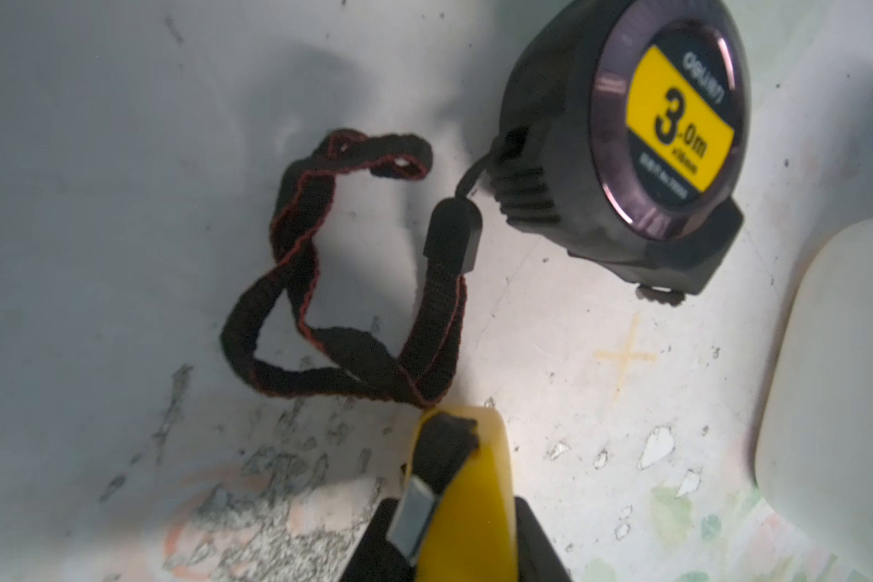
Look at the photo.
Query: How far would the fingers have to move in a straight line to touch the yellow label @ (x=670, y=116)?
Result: My estimate: 9.7 centimeters.
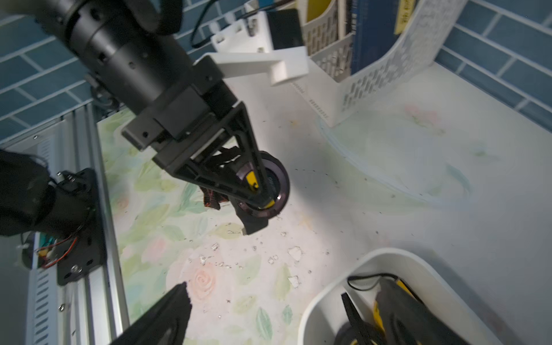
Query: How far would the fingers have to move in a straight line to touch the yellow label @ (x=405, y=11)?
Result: My estimate: 43.3 centimeters.
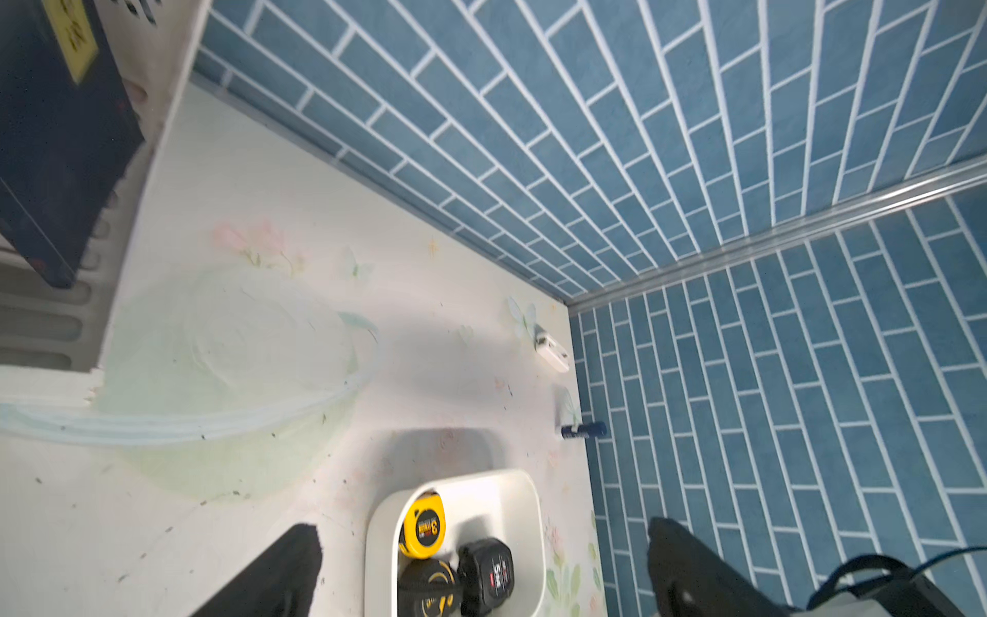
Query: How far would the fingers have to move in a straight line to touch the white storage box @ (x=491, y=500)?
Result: My estimate: 43.4 centimeters.
